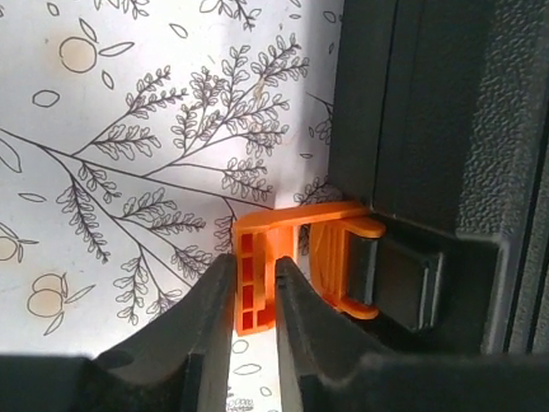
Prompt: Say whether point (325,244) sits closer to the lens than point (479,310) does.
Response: No.

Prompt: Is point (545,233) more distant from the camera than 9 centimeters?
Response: Yes.

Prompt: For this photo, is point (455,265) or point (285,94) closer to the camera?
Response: Point (455,265).

